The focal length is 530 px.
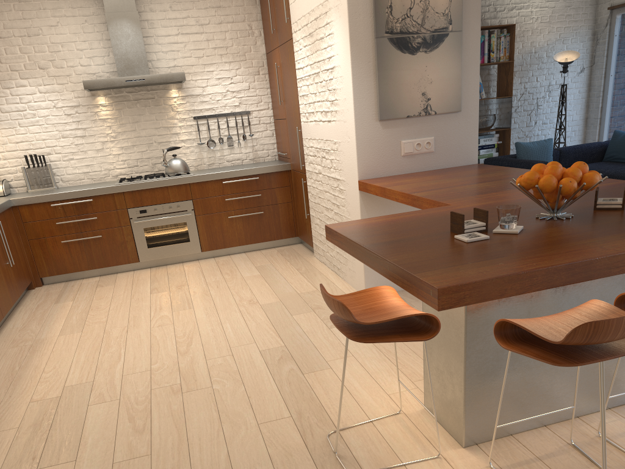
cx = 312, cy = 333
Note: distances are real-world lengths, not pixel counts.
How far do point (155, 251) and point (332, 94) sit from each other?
2686 mm

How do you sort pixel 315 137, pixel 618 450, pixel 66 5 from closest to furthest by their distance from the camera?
pixel 618 450
pixel 315 137
pixel 66 5

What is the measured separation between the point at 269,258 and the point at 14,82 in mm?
3114

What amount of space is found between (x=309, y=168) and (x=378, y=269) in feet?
11.3

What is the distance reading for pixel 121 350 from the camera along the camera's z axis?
3.76 meters

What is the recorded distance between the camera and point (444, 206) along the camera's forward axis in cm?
269

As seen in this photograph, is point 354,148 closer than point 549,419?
No

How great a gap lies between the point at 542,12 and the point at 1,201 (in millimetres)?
7199

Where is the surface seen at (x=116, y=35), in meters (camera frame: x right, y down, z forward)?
(-1.94, -2.94, 5.25)

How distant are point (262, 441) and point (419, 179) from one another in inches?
85.8

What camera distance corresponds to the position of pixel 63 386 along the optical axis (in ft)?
10.9

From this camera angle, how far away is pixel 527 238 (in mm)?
1972

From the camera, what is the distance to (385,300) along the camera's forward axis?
2256mm

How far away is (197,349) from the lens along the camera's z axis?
12.0 ft

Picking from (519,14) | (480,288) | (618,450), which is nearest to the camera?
(480,288)

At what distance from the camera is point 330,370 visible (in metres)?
3.16

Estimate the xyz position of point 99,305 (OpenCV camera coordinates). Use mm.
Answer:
(-1915, -253, 4789)

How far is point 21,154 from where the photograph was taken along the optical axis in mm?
5648

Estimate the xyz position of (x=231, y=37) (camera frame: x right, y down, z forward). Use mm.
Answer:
(-889, -3228, 5802)

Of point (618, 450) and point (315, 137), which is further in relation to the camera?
point (315, 137)

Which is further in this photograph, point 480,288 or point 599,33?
point 599,33

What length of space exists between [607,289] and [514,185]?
0.59 metres

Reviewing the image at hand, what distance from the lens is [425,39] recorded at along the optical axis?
3.70 meters
